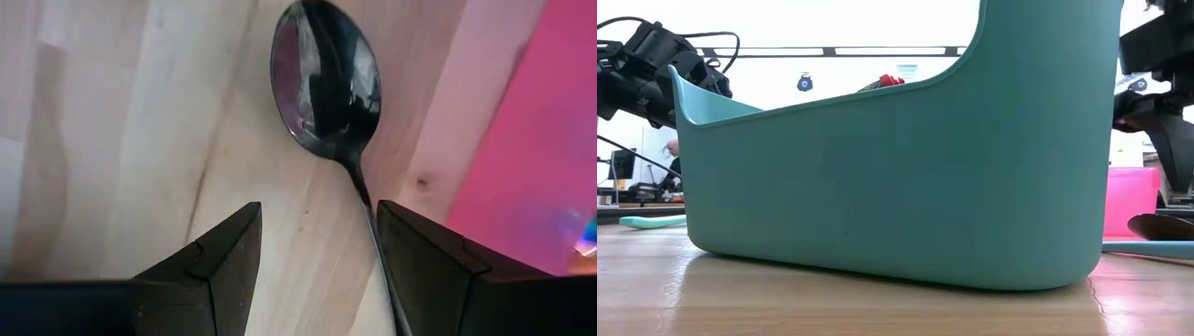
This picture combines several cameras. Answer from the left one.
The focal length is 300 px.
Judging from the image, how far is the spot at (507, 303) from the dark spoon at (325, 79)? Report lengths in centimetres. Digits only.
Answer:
9.7
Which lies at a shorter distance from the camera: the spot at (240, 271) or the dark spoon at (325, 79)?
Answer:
spot at (240, 271)
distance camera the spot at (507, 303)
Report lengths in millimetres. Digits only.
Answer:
51
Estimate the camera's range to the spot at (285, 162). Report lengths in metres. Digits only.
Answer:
0.147
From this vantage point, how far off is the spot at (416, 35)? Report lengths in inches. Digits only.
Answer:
5.4
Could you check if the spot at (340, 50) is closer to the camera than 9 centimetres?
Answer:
no
